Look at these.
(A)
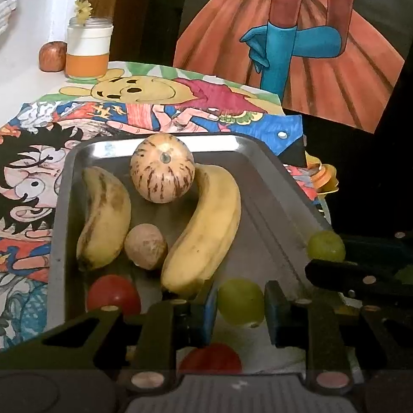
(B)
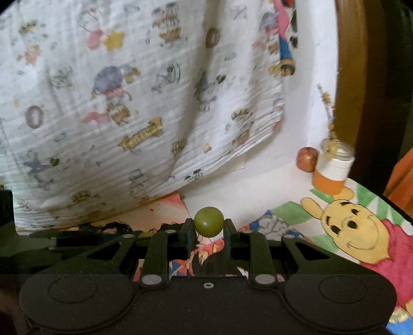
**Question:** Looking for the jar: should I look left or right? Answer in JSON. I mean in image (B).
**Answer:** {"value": "right"}

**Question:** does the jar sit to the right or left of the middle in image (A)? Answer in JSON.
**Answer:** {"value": "left"}

